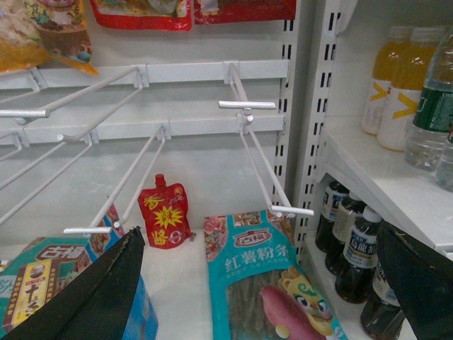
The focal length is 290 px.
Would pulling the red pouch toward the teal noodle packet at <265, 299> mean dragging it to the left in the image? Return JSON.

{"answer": "no"}

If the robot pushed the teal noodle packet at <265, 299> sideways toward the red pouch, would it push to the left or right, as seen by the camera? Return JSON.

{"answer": "left"}

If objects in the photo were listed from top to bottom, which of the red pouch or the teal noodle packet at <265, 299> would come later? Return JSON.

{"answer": "the teal noodle packet"}

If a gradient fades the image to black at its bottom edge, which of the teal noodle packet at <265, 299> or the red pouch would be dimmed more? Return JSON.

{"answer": "the teal noodle packet"}

